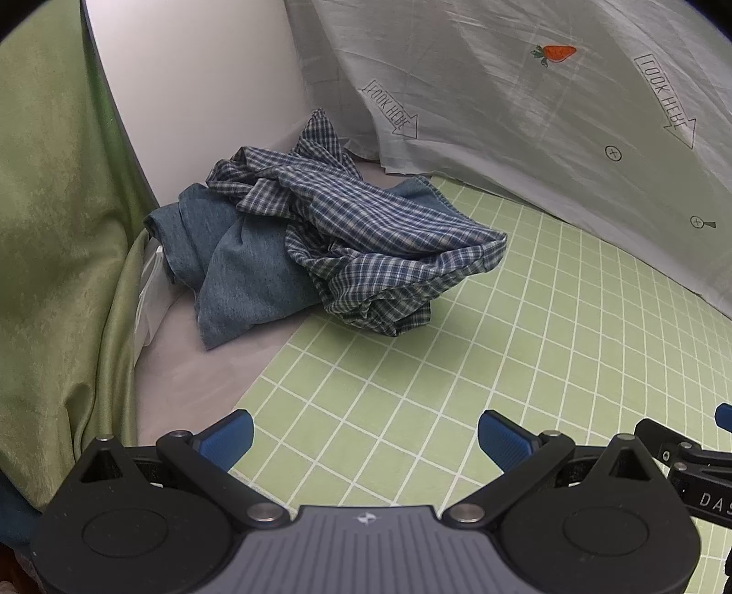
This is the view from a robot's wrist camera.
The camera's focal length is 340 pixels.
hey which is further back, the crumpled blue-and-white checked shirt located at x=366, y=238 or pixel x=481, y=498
the crumpled blue-and-white checked shirt located at x=366, y=238
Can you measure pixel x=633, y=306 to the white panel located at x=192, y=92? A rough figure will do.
approx. 0.71 meters
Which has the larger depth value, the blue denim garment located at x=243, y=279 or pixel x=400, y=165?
pixel x=400, y=165
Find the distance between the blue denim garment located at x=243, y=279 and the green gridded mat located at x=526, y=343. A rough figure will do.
approx. 0.31 meters
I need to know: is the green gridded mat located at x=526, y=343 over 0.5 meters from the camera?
no
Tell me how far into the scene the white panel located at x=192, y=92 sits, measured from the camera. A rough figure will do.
approx. 0.36 meters
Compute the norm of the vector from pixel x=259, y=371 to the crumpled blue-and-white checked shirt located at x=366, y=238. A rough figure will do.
approx. 0.17 meters
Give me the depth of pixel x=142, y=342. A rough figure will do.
approx. 0.32 meters
